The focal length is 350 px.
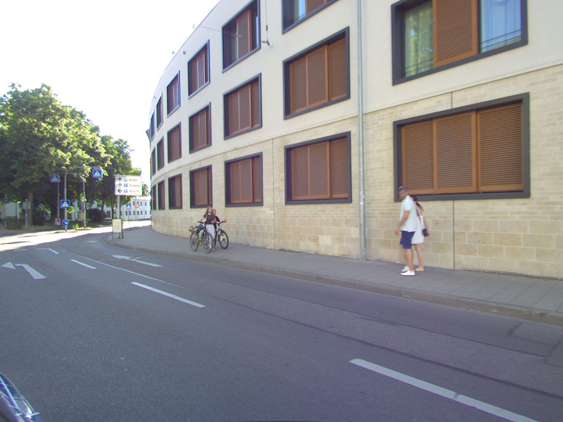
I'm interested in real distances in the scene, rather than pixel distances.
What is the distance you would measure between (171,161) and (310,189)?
1439 cm

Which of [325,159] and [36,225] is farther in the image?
[36,225]

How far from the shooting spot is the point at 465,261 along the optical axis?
315 inches

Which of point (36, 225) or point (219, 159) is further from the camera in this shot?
point (36, 225)

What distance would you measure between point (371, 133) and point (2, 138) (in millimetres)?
44905

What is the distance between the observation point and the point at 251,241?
14.4 metres

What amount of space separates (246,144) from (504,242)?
1003cm

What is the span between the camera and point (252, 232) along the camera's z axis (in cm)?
1431

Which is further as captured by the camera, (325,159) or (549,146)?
(325,159)

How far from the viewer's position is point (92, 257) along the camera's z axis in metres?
13.8

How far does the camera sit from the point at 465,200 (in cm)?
798

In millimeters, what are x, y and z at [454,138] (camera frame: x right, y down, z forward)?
(4070, -1665, 8238)

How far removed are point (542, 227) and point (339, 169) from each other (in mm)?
5495

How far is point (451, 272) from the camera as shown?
315 inches

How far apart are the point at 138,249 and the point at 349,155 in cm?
1071

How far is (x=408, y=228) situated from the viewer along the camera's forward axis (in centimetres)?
736

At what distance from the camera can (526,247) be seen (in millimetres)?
7073

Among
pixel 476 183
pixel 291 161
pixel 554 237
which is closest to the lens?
pixel 554 237

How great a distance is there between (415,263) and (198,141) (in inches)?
577

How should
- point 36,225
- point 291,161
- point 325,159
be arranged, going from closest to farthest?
point 325,159 < point 291,161 < point 36,225

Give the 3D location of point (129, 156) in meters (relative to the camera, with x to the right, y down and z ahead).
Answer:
(-30.66, -10.64, 70.81)

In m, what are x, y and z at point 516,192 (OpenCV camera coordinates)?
(5.00, -0.39, 7.47)

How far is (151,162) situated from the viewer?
107 ft
